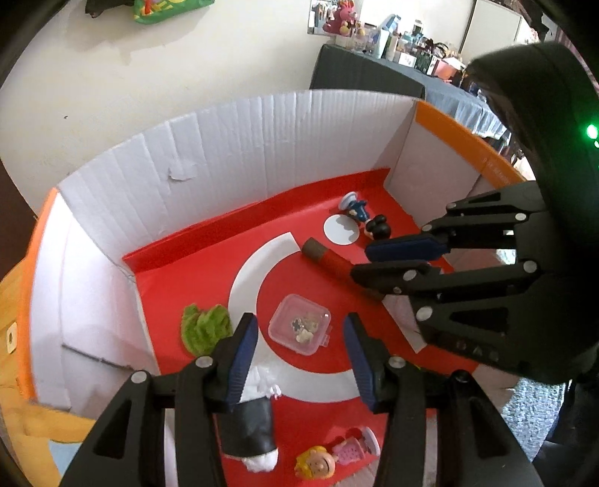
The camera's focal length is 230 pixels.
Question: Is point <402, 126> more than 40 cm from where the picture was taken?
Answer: no

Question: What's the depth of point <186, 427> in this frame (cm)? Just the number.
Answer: 4.2

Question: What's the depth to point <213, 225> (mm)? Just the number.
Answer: 162

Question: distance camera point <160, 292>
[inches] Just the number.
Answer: 5.9

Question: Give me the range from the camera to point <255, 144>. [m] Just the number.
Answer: 0.136

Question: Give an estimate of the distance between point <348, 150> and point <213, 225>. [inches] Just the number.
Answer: 4.8

